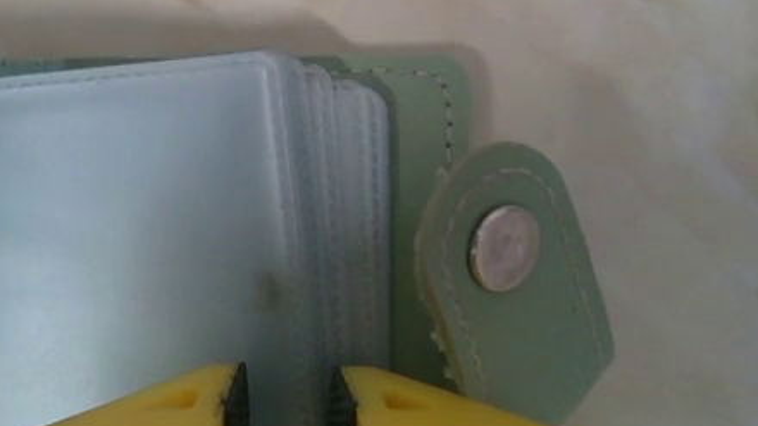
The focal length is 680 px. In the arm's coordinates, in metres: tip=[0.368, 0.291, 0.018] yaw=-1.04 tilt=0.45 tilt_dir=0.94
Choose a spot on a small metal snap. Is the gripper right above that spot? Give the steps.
Small metal snap: at (505, 242)
Going straight down, the gripper lands at: (294, 398)
Error right in the image ≈ 0.028 m
Error up in the image ≈ 0.023 m
Image right, in the arm's axes = (cos(yaw), sin(yaw)) = (cos(-1.04), sin(-1.04)) = (0.506, -0.862)
Image up, in the arm's axes = (-sin(yaw), cos(yaw)) = (0.862, 0.506)
Move = error right * image right + error up * image up = 0.028 * (0.506, -0.862) + 0.023 * (0.862, 0.506) = (0.034, -0.012) m
Target = tip + move = (0.368, 0.291) + (0.034, -0.012) = (0.402, 0.279) m
Length of the move = sqrt(0.034^2 + (-0.012)^2) = 0.036 m
Lined up (within 0.02 m)? 0.036 >= 0.02, so no
